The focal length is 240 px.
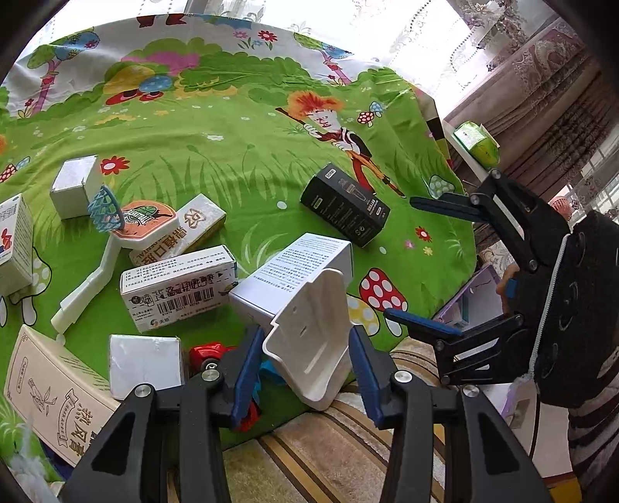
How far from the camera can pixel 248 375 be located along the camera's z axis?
0.275ft

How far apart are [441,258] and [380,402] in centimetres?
30.5

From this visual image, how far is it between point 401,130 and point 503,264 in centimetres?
152.4

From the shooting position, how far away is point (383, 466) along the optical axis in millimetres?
94

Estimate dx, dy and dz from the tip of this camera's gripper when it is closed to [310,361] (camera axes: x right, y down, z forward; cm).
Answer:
(0.4, 2.4, 1.3)

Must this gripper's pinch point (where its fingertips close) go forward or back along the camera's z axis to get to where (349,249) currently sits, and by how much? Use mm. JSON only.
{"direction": "forward", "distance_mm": 42}

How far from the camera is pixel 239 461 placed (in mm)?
103

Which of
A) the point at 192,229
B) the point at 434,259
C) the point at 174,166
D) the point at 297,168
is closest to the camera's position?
the point at 192,229

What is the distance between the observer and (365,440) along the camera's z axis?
0.112m

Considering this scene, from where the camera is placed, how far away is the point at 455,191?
1.218 feet

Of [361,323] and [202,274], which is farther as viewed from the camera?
[361,323]

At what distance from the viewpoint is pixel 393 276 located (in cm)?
25.0

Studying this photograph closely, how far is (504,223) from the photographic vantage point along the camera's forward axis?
115mm

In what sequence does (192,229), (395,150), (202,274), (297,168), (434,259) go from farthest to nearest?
(395,150), (434,259), (297,168), (192,229), (202,274)

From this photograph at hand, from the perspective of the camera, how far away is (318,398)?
0.442 ft

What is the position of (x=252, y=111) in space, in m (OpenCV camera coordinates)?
(-0.080, -0.235, 0.296)

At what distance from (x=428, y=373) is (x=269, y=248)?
0.167 m

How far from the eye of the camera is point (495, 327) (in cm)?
11.7

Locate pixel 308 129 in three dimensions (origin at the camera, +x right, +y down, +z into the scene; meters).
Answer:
(0.004, -0.217, 0.330)

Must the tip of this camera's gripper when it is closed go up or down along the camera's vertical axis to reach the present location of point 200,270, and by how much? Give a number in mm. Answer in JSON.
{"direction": "up", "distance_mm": 33}

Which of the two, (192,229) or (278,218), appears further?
(278,218)

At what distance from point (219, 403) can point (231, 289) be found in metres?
0.084

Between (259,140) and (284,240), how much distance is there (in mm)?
153

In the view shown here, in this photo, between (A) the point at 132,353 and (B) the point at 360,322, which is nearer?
(A) the point at 132,353

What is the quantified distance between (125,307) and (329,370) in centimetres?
14.9

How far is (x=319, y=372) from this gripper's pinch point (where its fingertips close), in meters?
0.039

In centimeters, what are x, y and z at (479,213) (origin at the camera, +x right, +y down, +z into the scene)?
(11.8, -3.7, 12.7)
